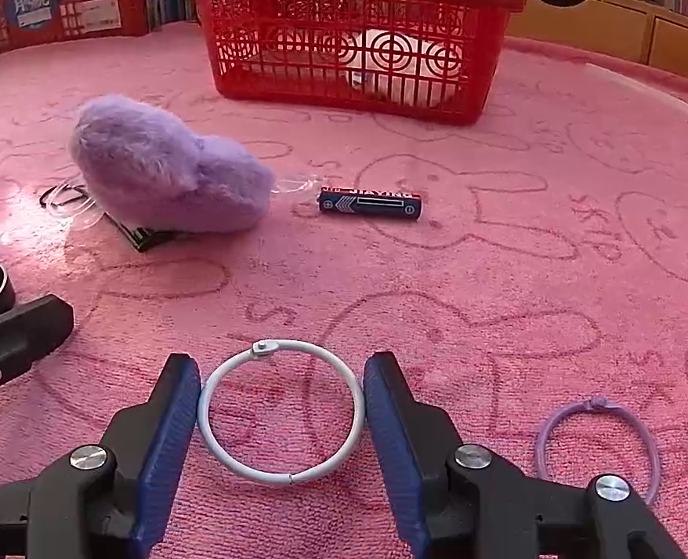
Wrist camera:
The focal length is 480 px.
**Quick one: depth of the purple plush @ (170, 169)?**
The camera is 13.3cm from the purple plush @ (170, 169).

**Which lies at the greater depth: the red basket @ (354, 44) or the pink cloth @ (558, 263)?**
The red basket, it's more distant.

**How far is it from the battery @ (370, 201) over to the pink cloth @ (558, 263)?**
8.3cm or so.

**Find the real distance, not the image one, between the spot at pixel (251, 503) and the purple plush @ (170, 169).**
Estimated: 9.6cm.

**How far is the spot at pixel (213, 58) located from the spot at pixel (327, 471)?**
approx 27.1cm

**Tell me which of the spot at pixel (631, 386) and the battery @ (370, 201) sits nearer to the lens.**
It's the spot at pixel (631, 386).

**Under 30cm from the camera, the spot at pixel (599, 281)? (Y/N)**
Y.

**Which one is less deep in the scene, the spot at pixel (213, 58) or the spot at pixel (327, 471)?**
Should be the spot at pixel (327, 471).

